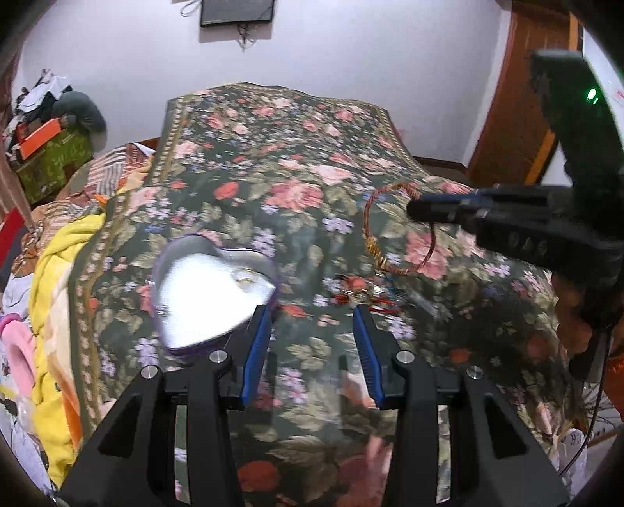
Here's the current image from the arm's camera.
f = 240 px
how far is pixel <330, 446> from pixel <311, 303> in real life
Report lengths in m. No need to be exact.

0.12

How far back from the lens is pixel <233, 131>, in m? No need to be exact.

0.54

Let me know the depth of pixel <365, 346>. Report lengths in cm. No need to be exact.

9

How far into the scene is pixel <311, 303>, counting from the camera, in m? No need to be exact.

0.20

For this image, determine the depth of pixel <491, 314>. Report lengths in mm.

178

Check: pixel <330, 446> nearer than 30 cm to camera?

yep

